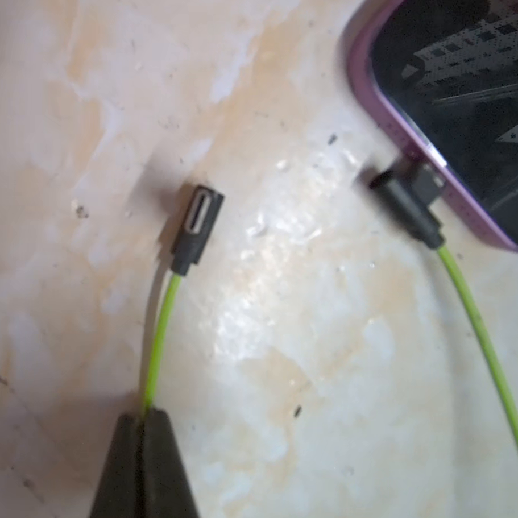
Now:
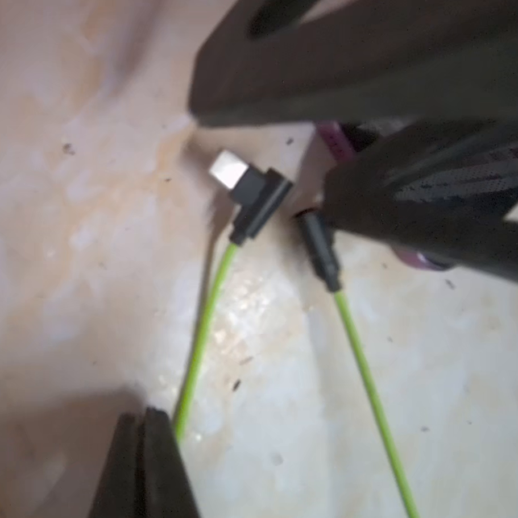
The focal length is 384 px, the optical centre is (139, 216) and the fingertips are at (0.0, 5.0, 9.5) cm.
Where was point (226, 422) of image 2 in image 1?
[290, 447]
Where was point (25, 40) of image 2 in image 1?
[10, 103]
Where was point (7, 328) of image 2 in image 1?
[58, 401]
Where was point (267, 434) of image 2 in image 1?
[336, 450]
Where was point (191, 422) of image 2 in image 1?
[254, 454]
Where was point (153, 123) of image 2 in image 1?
[169, 159]
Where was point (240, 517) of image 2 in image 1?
out of view
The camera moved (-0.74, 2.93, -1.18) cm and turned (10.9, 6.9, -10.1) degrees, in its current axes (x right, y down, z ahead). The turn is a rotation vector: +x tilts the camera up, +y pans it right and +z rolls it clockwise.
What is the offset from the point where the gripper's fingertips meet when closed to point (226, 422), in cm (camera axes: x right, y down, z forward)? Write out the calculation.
In image 1: (290, 447)
Lens distortion: small
Without the rotation = (290, 447) rotated by (-10.9, -6.9, 10.1) degrees = (204, 572)
Parallax in y = 572 - 422 = 150 px
Pixels from centre = 572 - 216 = 356 px
Depth = (focal length * move down - pixels from centre * move ahead) / parallax = (384 * 2.93 - 356 * (-1.18)) / 150 = (1125.12 - (-420.08)) / 150 = 1545.2 / 150 = 10.3 cm
Right of the camera ≈ 2.3 cm
Down from the camera ≈ 5.2 cm
From the fingertips = (right, down, depth) - fingertips = (2.3, 5.2, 10.3) - (0.0, 5.0, 9.5) = (2.3, 0.2, 0.8) cm
Would closing now pinch that exact spot? maybe
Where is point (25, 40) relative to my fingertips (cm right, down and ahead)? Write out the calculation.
In image 1: (10, 103)
Lens distortion: small
Without the rotation = (10, 103) rotated by (-10.9, -6.9, 10.1) degrees = (-21, 151)
Parallax in y = 151 - 40 = 111 px
Pixels from centre = 151 - 216 = -65 px
Depth = (focal length * move down - pixels from centre * move ahead) / parallax = (384 * 2.93 - (-65) * (-1.18)) / 111 = (1125.12 - 76.7) / 111 = 1048.42 / 111 = 9.4 cm
Right of the camera ≈ -2.8 cm
Down from the camera ≈ -4.1 cm
From the fingertips = (right, down, depth) - fingertips = (-2.8, -4.1, 9.4) - (0.0, 5.0, 9.5) = (-2.8, -9.1, -0.1) cm
Would closing now pinch that exact spot? no
